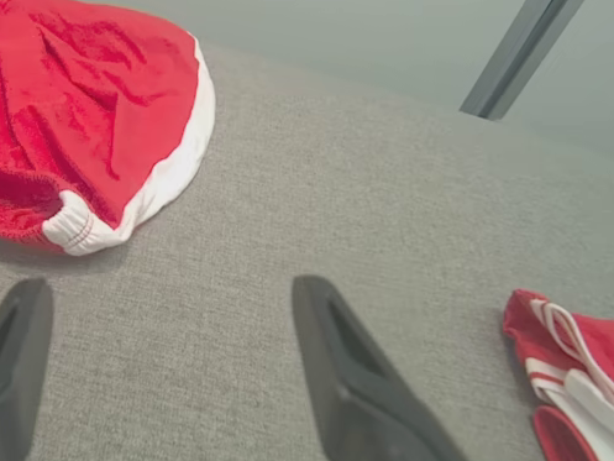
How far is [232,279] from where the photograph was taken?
267 millimetres

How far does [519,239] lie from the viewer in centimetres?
37.2

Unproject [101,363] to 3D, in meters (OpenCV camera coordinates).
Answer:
(-0.076, 0.050, 0.215)

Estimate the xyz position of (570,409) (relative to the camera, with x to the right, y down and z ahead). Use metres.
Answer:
(0.106, 0.074, 0.266)

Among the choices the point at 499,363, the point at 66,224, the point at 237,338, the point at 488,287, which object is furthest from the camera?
the point at 488,287

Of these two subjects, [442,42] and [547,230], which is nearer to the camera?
[547,230]

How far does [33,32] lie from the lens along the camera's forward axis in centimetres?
32.9

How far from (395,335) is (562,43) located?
64.9cm

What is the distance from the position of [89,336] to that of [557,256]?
0.890 feet

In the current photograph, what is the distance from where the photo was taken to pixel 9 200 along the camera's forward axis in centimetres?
24.6

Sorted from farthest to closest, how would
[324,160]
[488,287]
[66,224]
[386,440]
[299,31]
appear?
[299,31]
[324,160]
[488,287]
[66,224]
[386,440]

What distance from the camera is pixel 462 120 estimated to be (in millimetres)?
508

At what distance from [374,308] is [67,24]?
0.252 metres

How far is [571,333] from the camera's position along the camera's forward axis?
273 millimetres

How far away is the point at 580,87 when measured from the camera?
0.842 meters

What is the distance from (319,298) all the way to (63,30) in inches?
12.87

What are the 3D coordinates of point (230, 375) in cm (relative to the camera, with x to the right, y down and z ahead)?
(-3.0, 5.6, 23.2)

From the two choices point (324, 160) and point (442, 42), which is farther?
point (442, 42)

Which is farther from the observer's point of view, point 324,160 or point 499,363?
point 324,160

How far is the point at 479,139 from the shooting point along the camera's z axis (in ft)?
1.575

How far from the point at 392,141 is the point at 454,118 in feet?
0.356

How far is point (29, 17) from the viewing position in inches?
13.32

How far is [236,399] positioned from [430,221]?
17.2 centimetres
